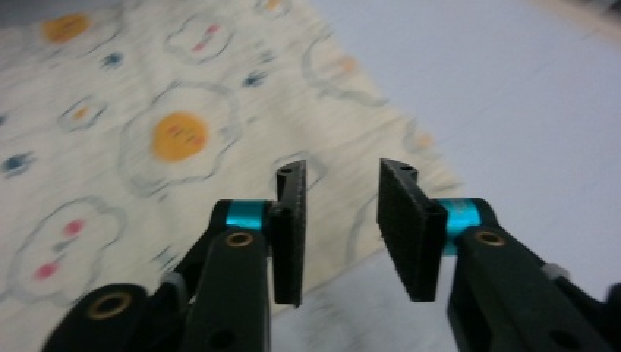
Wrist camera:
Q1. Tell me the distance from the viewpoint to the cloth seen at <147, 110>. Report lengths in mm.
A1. About 213 millimeters

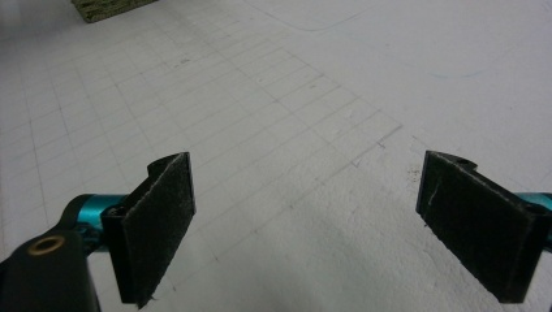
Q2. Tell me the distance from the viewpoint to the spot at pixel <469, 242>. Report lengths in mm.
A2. About 76 millimeters

